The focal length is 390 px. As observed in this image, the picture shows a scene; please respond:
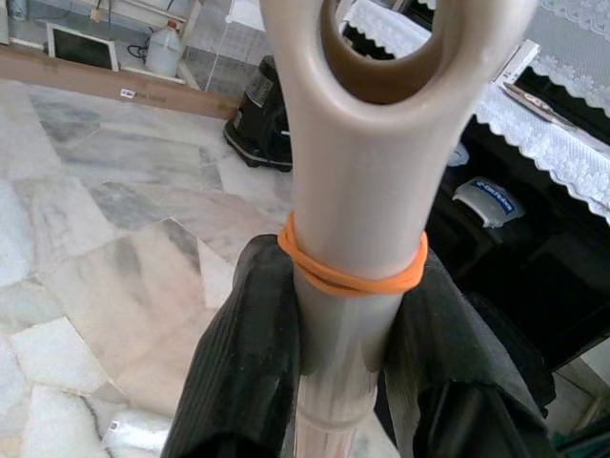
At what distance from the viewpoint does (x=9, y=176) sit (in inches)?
41.46

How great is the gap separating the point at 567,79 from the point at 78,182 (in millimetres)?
1598

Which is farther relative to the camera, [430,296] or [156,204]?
[156,204]

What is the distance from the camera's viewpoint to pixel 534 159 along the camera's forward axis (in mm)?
1112

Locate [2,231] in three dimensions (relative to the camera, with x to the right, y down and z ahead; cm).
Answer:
(-73.6, 0.6, 92.7)

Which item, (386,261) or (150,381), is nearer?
(386,261)

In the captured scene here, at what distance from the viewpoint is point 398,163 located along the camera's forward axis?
64 millimetres

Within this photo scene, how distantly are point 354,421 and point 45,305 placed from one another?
95.9 centimetres

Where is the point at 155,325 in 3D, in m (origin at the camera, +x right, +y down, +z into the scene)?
(-0.367, 0.233, 0.926)

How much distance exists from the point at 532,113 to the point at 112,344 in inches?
49.70

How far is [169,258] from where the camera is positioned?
109.5cm

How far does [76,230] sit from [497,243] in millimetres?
1167

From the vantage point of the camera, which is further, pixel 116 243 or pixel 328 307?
pixel 116 243

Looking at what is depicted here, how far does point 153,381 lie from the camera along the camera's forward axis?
83.6cm

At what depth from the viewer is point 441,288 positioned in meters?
0.076

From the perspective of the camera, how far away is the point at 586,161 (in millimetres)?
1027

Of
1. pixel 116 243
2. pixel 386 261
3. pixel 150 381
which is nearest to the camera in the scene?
pixel 386 261

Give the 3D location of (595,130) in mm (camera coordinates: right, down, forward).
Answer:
(924, -318, 1245)

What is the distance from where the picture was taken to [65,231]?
3.293ft

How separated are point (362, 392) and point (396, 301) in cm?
3.2

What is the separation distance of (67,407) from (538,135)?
4.351ft

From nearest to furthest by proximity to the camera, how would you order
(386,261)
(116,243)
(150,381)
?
(386,261) → (150,381) → (116,243)

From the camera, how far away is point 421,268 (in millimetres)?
66
